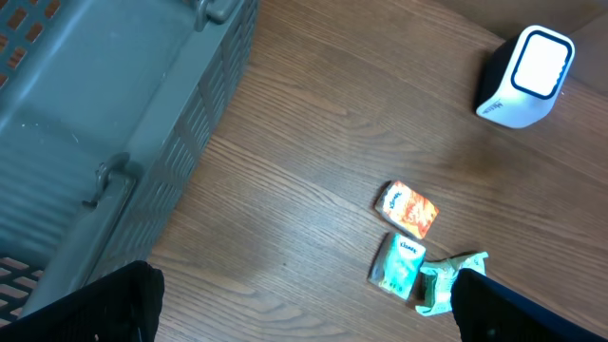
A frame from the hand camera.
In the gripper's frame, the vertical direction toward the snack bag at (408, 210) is down.
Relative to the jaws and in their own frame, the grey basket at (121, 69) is 237 mm to the left, 17 mm up and 339 mm forward.
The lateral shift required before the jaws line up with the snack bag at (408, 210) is 141 mm to the right.
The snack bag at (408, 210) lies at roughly 422 mm from the camera.
